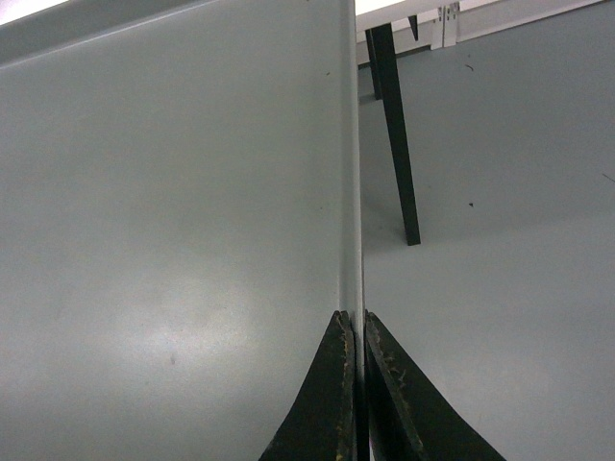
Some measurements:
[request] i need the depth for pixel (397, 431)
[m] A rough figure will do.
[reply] 0.07 m
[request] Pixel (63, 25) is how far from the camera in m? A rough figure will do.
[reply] 0.21 m
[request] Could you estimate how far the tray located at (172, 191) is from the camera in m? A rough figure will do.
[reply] 0.14 m
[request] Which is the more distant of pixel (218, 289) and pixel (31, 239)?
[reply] pixel (31, 239)
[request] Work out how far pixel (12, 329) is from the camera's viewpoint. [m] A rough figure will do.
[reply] 0.14 m
